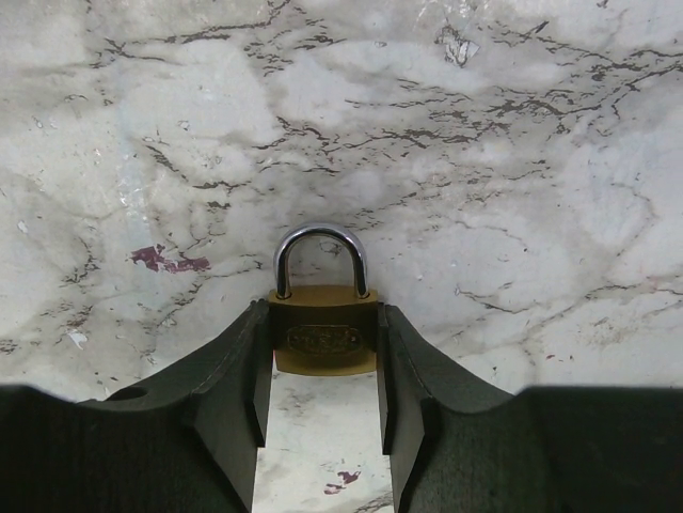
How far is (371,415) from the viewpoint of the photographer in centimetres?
18.0

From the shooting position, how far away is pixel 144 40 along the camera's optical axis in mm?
111

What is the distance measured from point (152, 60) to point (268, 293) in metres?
0.079

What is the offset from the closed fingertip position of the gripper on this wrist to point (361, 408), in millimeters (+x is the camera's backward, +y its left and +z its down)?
(-28, -14, 44)

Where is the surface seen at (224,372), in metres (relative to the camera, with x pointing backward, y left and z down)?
(-0.086, 0.025, 0.023)

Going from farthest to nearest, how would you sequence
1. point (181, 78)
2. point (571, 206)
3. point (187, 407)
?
1. point (571, 206)
2. point (181, 78)
3. point (187, 407)

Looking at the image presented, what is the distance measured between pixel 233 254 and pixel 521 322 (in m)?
0.110

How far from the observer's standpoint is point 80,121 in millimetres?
119

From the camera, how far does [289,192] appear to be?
0.132m

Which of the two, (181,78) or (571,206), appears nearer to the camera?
(181,78)

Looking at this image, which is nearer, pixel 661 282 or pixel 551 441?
pixel 551 441

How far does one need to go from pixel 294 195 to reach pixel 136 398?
0.261 ft

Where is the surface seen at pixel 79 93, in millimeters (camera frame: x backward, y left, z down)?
(-116, 74, -47)

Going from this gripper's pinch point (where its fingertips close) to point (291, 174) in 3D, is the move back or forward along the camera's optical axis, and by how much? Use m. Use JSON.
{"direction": "back", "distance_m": 0.020}

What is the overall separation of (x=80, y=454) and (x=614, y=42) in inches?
5.89

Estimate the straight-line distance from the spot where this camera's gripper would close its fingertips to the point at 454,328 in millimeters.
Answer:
50

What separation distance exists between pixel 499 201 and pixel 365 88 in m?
0.057

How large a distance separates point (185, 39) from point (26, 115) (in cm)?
5.2

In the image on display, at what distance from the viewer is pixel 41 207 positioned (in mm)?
131

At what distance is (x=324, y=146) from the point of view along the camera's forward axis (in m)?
0.126

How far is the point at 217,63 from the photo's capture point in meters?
0.114

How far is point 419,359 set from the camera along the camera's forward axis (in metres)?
0.093

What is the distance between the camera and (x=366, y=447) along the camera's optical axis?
0.620 ft

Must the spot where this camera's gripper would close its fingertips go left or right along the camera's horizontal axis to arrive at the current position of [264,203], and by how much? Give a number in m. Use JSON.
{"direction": "left", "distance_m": 0.019}

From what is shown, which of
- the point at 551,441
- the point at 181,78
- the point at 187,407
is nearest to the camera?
the point at 551,441

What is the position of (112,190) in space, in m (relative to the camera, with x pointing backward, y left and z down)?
(-0.129, 0.072, -0.022)

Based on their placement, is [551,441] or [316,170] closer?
[551,441]
